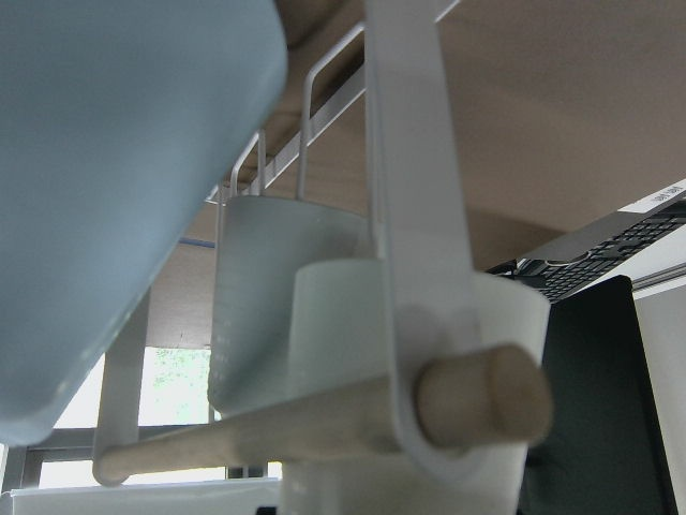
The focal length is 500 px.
**Am I right that the spot at [666, 105] is closer to the camera than the spot at [212, 163], or not?**
no

**How far from the camera would you say the spot at [539, 244] is in cm? Digits only.**
46.4

**Distance from camera to the spot at [219, 146]: does it exceed 6 centimetres?**
yes

